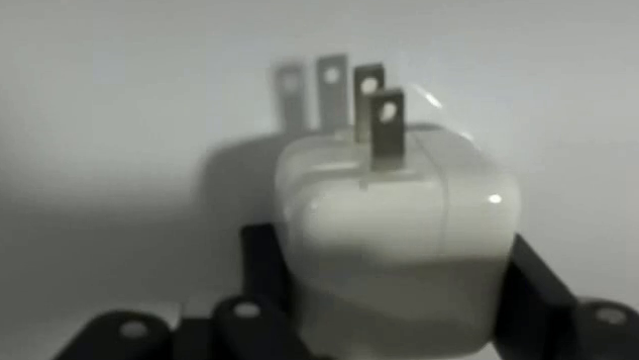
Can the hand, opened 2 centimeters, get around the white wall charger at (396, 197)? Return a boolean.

False

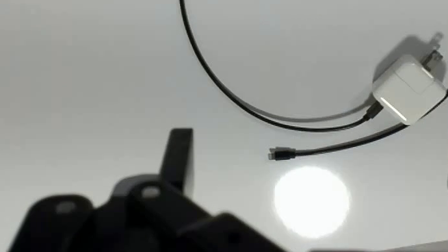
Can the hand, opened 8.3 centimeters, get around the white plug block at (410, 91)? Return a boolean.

True

